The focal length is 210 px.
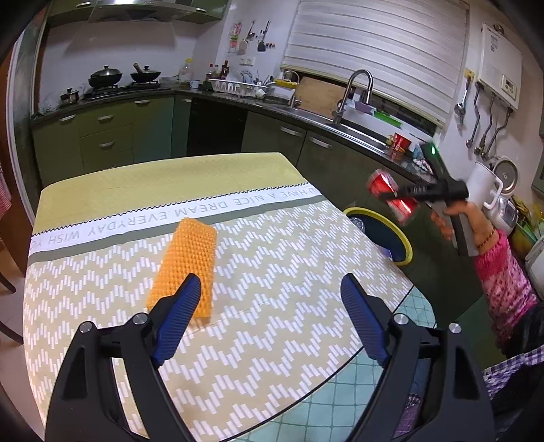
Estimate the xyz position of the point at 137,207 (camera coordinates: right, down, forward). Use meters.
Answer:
(-0.227, -0.026, 0.307)

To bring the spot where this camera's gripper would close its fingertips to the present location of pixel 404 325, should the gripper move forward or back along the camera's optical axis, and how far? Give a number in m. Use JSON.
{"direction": "back", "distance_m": 0.066}

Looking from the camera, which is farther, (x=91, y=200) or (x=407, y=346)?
(x=91, y=200)

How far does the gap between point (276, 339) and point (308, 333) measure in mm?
39

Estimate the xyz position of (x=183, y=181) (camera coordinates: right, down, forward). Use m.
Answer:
(-0.173, -0.082, 0.390)

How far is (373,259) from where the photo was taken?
343 mm

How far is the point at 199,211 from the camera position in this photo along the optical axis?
340mm

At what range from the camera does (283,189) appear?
465 mm

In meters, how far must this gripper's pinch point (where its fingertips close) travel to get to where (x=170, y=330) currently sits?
0.072

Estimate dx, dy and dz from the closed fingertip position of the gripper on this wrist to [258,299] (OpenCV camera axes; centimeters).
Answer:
(-1.3, 5.7, 10.8)

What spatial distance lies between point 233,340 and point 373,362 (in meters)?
0.171

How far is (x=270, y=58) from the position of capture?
139.0 centimetres

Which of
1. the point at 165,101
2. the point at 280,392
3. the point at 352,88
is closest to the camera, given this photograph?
the point at 280,392

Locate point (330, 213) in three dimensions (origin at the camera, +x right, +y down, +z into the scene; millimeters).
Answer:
(129, -21, 434)

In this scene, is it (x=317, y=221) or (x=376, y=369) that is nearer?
(x=376, y=369)

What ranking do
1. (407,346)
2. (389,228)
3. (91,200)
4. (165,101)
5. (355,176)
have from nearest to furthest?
(407,346), (91,200), (389,228), (355,176), (165,101)

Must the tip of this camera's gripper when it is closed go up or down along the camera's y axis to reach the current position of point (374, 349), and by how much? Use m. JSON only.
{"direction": "down", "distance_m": 0.017}

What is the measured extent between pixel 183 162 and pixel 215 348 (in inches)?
15.12

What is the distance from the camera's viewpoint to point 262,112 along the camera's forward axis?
1.053m

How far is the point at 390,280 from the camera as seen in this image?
12.19 inches

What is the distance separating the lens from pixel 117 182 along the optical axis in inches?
12.94

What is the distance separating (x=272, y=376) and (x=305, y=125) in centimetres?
101.9

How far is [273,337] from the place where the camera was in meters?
0.203

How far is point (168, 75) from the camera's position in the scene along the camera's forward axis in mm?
1629

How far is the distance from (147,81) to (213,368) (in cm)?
209.4

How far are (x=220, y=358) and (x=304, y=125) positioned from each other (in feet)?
3.343

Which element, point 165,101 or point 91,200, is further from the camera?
point 165,101
